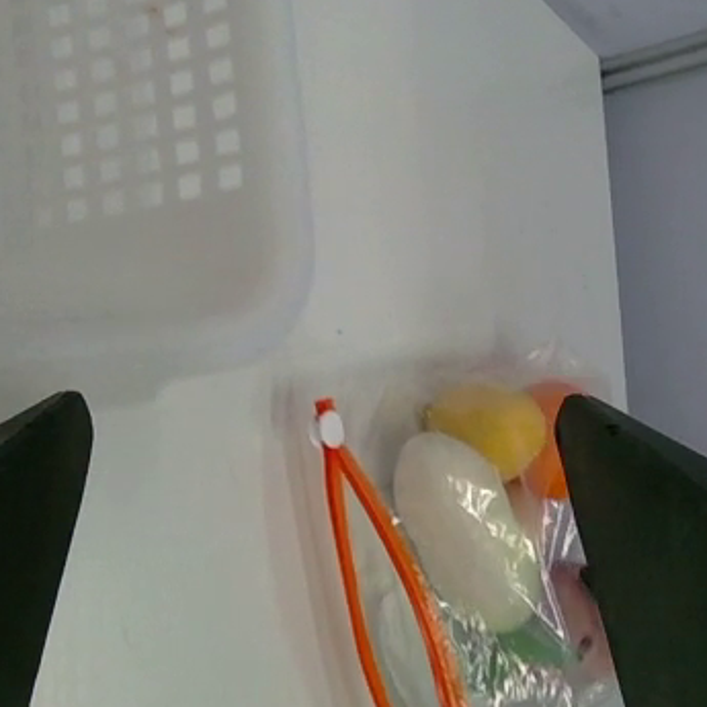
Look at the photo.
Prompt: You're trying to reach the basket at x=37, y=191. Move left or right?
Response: left

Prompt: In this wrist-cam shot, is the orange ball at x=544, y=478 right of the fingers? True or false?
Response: true

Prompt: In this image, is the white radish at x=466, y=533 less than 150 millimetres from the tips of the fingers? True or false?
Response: false

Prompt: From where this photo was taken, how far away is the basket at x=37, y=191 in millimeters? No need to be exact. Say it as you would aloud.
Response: two hundred sixty-six millimetres

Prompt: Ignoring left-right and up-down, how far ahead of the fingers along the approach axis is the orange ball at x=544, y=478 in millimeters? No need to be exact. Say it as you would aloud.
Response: one hundred fifty-one millimetres

